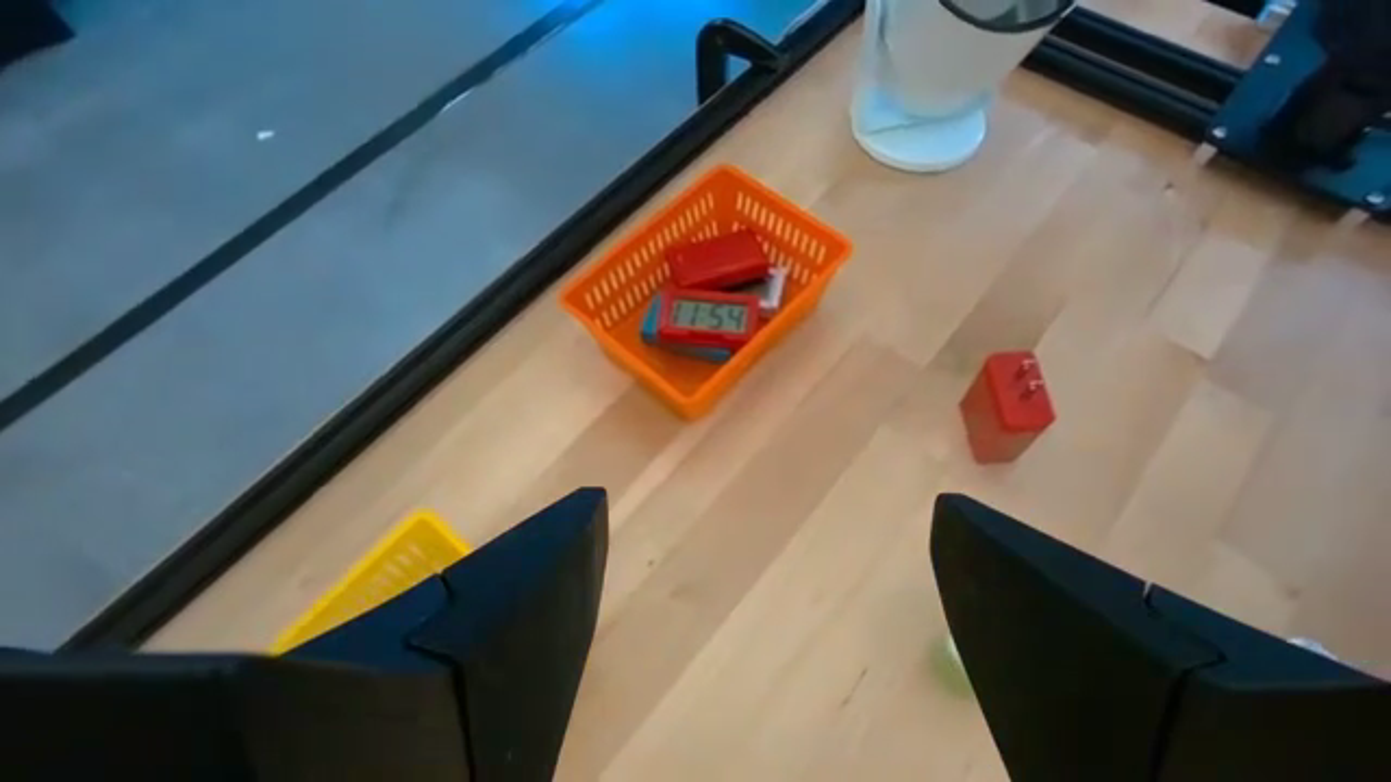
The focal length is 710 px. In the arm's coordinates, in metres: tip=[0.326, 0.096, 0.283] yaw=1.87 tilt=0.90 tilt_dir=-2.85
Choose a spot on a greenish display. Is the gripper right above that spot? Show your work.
Greenish display: at (711, 316)
Going straight down, the gripper lands at: (720, 732)
Error right in the picture: about -0.004 m
Error up in the picture: about 0.235 m
Picture right, in the arm's axes = (cos(yaw), sin(yaw)) = (cos(1.87), sin(1.87)) = (-0.295, 0.956)
Picture up, in the arm's axes = (-sin(yaw), cos(yaw)) = (-0.956, -0.295)
Move = error right * picture right + error up * picture up = -0.004 * (-0.295, 0.956) + 0.235 * (-0.956, -0.295) = (-0.223, -0.073) m
Goal = tip + move = (0.326, 0.096) + (-0.223, -0.073) = (0.103, 0.023) m
Length of the move = sqrt((-0.223)^2 + (-0.073)^2) = 0.235 m
Lined up (within 0.02 m)? 0.235 >= 0.02, so no
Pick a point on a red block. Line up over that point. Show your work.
Red block: at (1007, 405)
Going straight down, the gripper lands at: (720, 732)
Error right in the picture: about 0.158 m
Error up in the picture: about 0.155 m
Picture right, in the arm's axes = (cos(yaw), sin(yaw)) = (cos(1.87), sin(1.87)) = (-0.295, 0.956)
Picture up, in the arm's axes = (-sin(yaw), cos(yaw)) = (-0.956, -0.295)
Move = error right * picture right + error up * picture up = 0.158 * (-0.295, 0.956) + 0.155 * (-0.956, -0.295) = (-0.195, 0.105) m
Goal = tip + move = (0.326, 0.096) + (-0.195, 0.105) = (0.131, 0.201) m
Length of the move = sqrt((-0.195)^2 + 0.105^2) = 0.221 m
Lined up before the move (within 0.02 m)? 0.221 >= 0.02, so no
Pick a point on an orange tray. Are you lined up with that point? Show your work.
Orange tray: at (727, 205)
Going straight down, the gripper lands at: (720, 732)
Error right in the picture: about 0.008 m
Error up in the picture: about 0.327 m
Picture right, in the arm's axes = (cos(yaw), sin(yaw)) = (cos(1.87), sin(1.87)) = (-0.295, 0.956)
Picture up, in the arm's axes = (-sin(yaw), cos(yaw)) = (-0.956, -0.295)
Move = error right * picture right + error up * picture up = 0.008 * (-0.295, 0.956) + 0.327 * (-0.956, -0.295) = (-0.315, -0.089) m
Goal = tip + move = (0.326, 0.096) + (-0.315, -0.089) = (0.011, 0.007) m
Length of the move = sqrt((-0.315)^2 + (-0.089)^2) = 0.327 m
Lined up (within 0.02 m)? 0.327 >= 0.02, so no
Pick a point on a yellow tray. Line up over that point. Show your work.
Yellow tray: at (422, 546)
Going straight down, the gripper lands at: (720, 732)
Error right in the picture: about -0.155 m
Error up in the picture: about 0.083 m
Picture right, in the arm's axes = (cos(yaw), sin(yaw)) = (cos(1.87), sin(1.87)) = (-0.295, 0.956)
Picture up, in the arm's axes = (-sin(yaw), cos(yaw)) = (-0.956, -0.295)
Move = error right * picture right + error up * picture up = -0.155 * (-0.295, 0.956) + 0.083 * (-0.956, -0.295) = (-0.034, -0.173) m
Goal = tip + move = (0.326, 0.096) + (-0.034, -0.173) = (0.292, -0.077) m
Length of the move = sqrt((-0.034)^2 + (-0.173)^2) = 0.176 m
Lined up before the move (within 0.02 m)? 0.176 >= 0.02, so no
